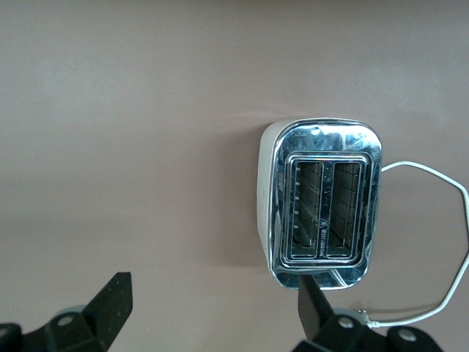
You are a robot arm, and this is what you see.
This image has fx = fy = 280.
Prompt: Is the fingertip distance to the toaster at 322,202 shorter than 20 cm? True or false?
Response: false

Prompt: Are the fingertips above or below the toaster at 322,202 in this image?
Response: below

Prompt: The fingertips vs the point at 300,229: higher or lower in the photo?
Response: lower

